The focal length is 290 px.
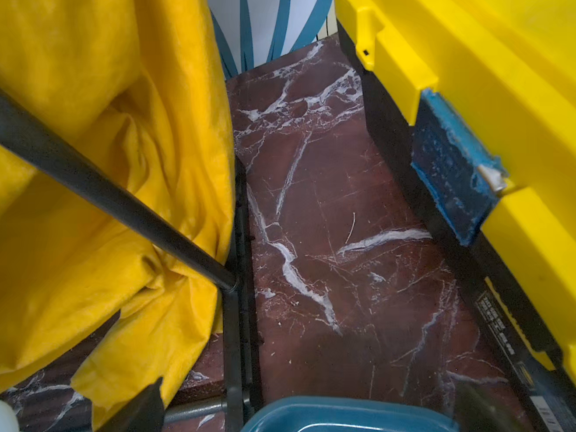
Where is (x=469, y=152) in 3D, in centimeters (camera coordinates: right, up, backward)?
(8.2, 2.6, -12.9)

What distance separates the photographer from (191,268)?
0.834 feet

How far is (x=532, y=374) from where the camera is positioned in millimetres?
161

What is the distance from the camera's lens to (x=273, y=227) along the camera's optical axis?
329mm

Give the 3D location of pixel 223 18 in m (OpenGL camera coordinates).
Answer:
(-0.090, 0.261, -0.439)

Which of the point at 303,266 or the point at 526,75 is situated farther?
the point at 303,266

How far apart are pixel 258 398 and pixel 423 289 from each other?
16.8 cm

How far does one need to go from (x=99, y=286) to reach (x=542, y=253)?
257 millimetres

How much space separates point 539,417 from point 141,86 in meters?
0.323

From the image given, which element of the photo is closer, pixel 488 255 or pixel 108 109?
pixel 488 255

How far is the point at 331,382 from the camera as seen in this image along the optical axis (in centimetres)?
24.0

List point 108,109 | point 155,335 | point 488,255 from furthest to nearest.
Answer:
1. point 155,335
2. point 108,109
3. point 488,255

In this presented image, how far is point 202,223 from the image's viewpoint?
27.0 centimetres

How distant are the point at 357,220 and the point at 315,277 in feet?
0.232

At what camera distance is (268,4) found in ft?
1.430

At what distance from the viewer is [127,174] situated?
8.57 inches

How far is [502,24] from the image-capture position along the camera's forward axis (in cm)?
12.6

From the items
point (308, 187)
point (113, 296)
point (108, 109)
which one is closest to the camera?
point (108, 109)

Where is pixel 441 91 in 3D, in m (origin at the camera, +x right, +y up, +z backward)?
(0.080, 0.060, -0.151)

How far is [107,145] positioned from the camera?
200mm

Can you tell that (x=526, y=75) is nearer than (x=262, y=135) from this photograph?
Yes

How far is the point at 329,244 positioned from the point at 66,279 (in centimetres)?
21.3
